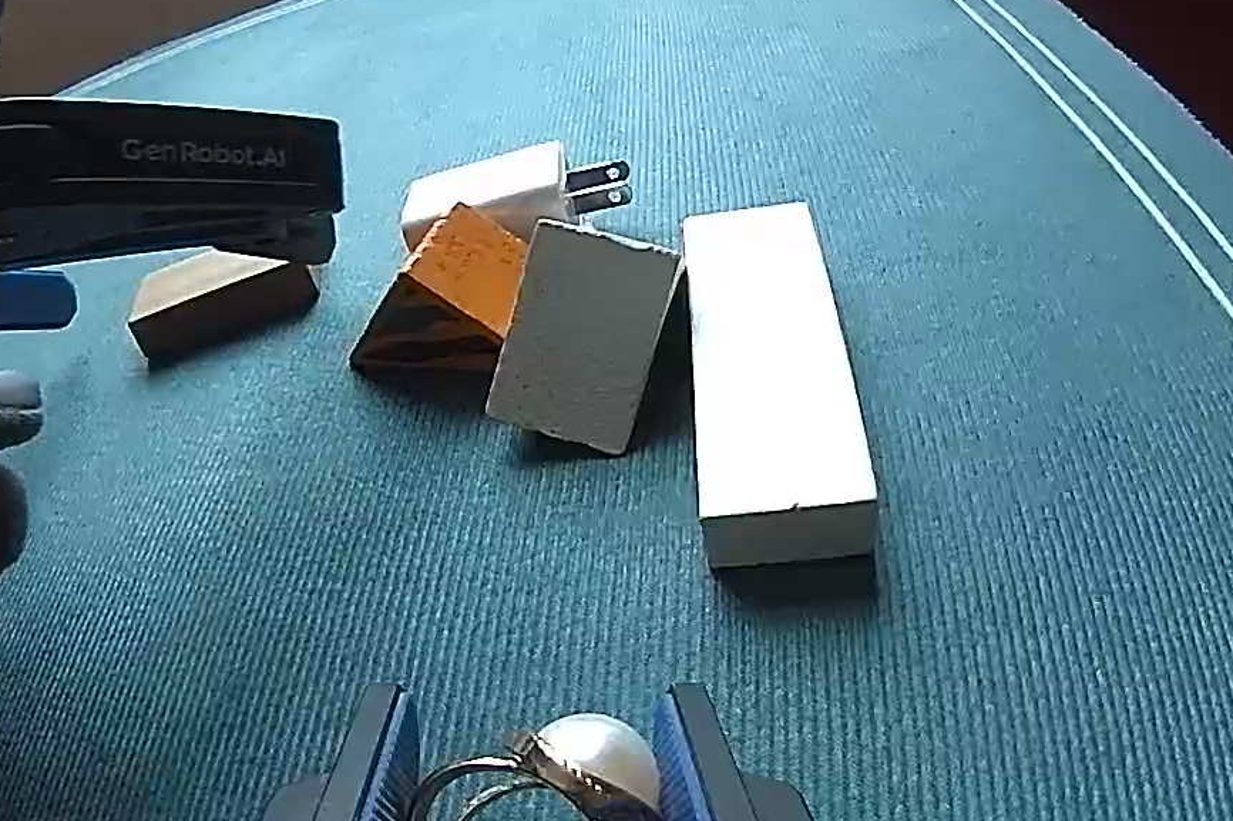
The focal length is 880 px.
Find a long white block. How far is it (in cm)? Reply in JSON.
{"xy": [786, 484], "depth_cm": 13.9}
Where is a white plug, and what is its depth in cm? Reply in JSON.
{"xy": [517, 188], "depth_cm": 20.9}
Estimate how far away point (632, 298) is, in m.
0.169
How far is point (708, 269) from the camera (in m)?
0.181
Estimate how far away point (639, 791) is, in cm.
10.7
